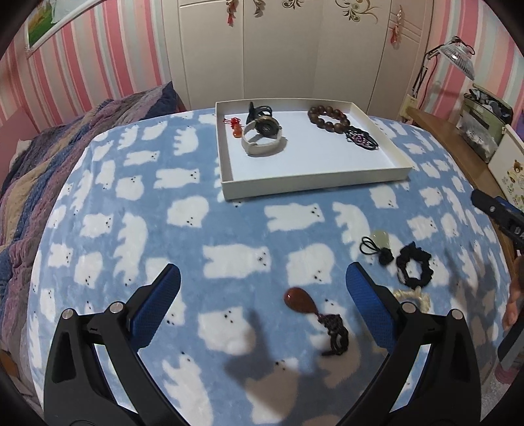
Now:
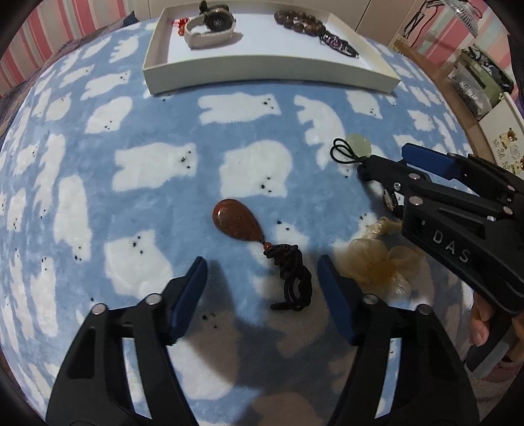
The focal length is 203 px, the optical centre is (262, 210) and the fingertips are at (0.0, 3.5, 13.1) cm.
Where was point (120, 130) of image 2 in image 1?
[202, 228]
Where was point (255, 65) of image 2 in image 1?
[305, 181]
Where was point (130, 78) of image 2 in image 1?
[201, 179]
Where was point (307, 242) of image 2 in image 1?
[345, 312]
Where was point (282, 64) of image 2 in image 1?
[324, 179]
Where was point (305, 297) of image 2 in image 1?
[344, 346]
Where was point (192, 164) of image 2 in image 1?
[267, 262]
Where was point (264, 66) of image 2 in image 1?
[311, 181]
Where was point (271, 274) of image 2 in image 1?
[322, 333]
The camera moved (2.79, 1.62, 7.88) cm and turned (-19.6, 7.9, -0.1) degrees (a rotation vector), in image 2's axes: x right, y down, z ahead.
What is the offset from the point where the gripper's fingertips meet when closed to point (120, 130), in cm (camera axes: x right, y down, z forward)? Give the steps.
Match in image 1: (202, 228)
Lens distortion: too large to triangulate
Depth by eye ≈ 14.5 cm
Right of the camera ≈ -13.4 cm
Down from the camera ≈ -7.5 cm
From the fingertips = (right, down, depth) - fingertips = (-13.4, -7.5, 14.5) - (0.0, 3.5, 13.1) = (-13.4, -11.0, 1.4) cm
Would the fingertips close on that exact spot? no
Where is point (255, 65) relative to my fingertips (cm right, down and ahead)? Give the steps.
Match in image 1: (305, 181)
Lens distortion: too large to triangulate
Depth by eye ≈ 16.0 cm
Right of the camera ≈ -0.7 cm
Down from the camera ≈ -14.1 cm
From the fingertips = (right, down, depth) - fingertips = (-0.7, -14.1, 16.0) - (0.0, 3.5, 13.1) = (-0.7, -17.6, 2.9) cm
Would the fingertips close on that exact spot? no
